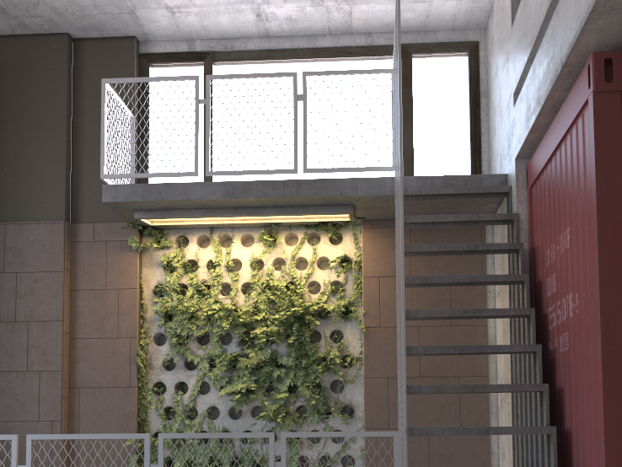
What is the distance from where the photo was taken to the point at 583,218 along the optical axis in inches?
181

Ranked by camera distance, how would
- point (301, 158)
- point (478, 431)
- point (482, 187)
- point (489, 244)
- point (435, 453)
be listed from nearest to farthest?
point (478, 431), point (489, 244), point (482, 187), point (435, 453), point (301, 158)

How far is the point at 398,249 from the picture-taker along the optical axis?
19.8 feet

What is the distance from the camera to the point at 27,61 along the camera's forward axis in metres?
8.23

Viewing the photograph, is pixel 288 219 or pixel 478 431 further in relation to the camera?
pixel 288 219

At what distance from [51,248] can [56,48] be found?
2.10 metres

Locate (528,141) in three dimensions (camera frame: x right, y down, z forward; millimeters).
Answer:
(1701, -710, 5955)

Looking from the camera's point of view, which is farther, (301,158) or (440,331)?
(301,158)

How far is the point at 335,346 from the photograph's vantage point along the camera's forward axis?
7432 mm

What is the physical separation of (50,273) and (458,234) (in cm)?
413

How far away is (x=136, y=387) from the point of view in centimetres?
740

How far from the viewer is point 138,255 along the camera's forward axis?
7.74 meters

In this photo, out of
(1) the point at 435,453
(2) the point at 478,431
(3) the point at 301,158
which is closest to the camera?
(2) the point at 478,431

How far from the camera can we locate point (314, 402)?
7.11 metres

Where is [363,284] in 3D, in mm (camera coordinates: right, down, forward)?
(524, 504, 7378)

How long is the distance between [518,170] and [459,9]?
7.31ft

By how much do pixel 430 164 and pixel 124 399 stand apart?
3.94 metres

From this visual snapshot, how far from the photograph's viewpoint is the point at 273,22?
317 inches

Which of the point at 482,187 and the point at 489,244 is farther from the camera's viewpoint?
the point at 482,187

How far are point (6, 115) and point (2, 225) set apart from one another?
1.16 m

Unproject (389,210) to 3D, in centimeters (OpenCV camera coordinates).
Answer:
(76, -21, 721)

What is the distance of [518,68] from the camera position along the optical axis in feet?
20.5

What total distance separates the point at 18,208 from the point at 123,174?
1564mm
